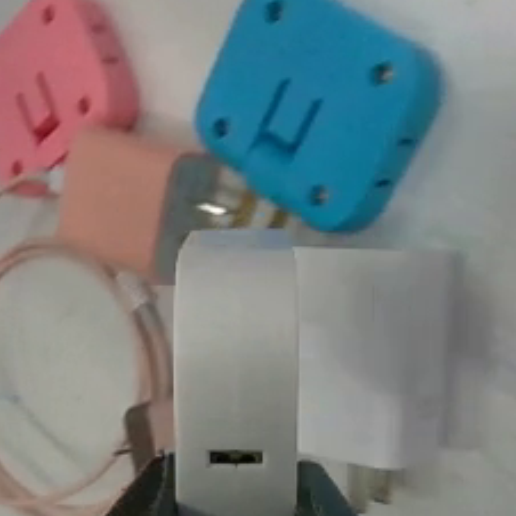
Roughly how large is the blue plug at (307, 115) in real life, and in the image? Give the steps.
Actual size ≈ 5.5 cm
Edges: (263, 197), (362, 16)
Apparent size = √((362 − 263)² + (197 − 16)²) = 206 px
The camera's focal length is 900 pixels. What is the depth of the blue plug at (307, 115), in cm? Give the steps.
Distance = focal length × actual size / apparent size = 900 × 5.5 / 206 = 24.0 cm
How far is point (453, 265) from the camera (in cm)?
24.1
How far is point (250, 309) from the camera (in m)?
0.120
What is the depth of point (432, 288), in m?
0.227
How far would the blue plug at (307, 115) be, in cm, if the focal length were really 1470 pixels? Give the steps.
Distance = focal length × actual size / apparent size = 1470 × 5.5 / 206 = 39.2 cm
